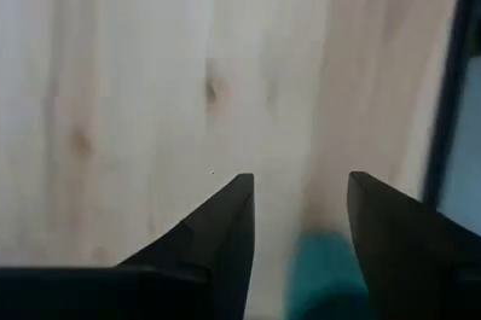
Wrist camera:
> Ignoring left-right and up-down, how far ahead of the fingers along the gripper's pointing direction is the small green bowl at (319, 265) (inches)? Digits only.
5.5
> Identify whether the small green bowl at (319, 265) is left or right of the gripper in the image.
right
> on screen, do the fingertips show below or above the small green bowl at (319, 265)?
above
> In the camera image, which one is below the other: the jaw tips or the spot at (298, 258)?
the spot at (298, 258)
